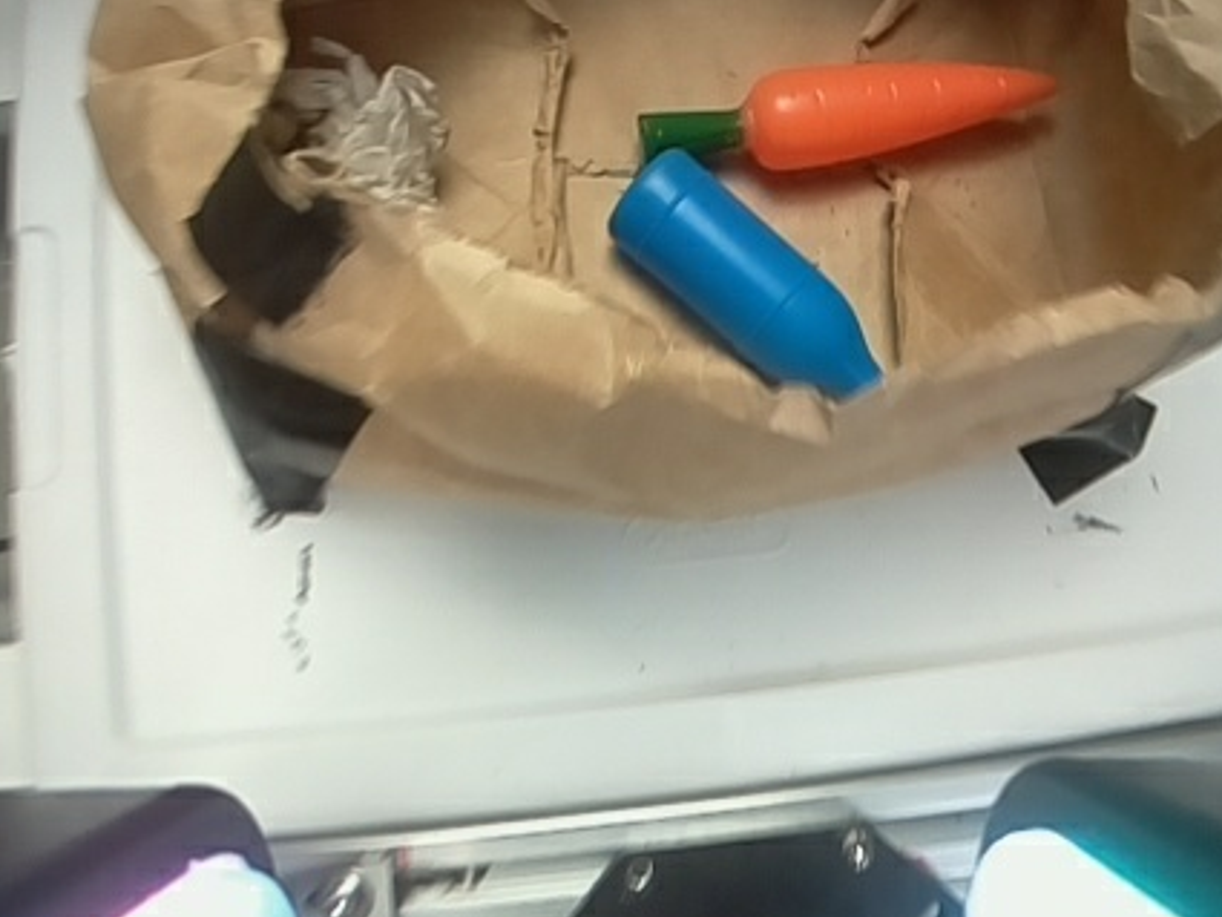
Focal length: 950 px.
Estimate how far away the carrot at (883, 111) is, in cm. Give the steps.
Actual span ≈ 12.3 cm
Opposite edges: (641, 133), (1048, 97)
Apparent span = √((1048 - 641)² + (133 - 97)²) = 409 px
Depth = focal length × actual span / apparent span = 950 × 12.3 / 409 = 28.6 cm
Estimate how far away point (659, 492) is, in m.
0.189
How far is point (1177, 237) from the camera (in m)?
0.231
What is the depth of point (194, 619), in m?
0.276
